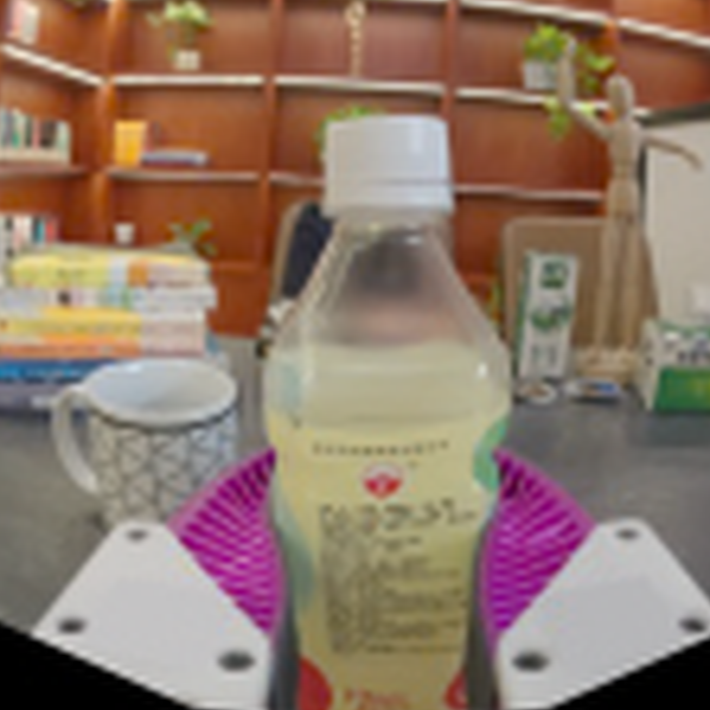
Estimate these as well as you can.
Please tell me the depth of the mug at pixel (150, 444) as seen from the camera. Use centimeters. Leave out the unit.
24.0
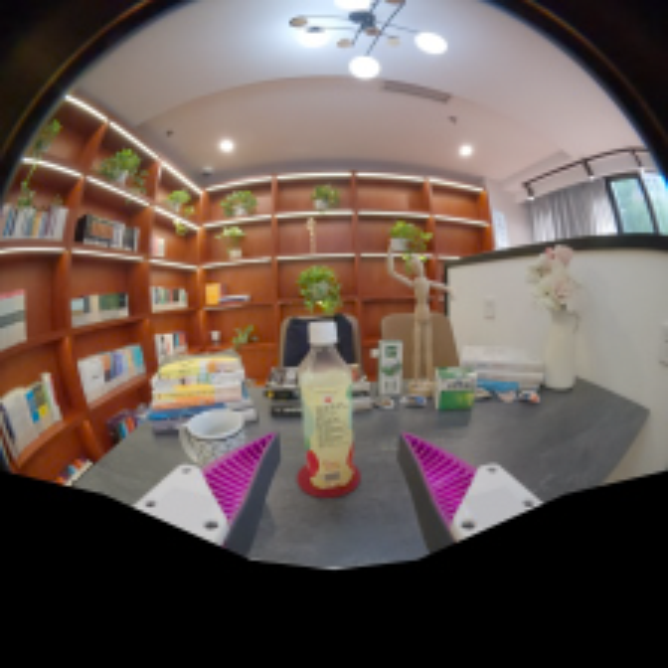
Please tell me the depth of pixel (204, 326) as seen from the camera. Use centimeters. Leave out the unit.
247.4
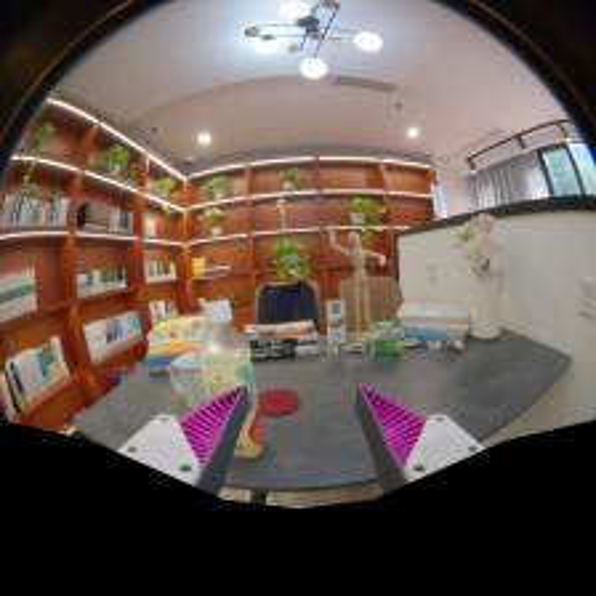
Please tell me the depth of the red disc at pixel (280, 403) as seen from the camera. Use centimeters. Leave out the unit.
39.4
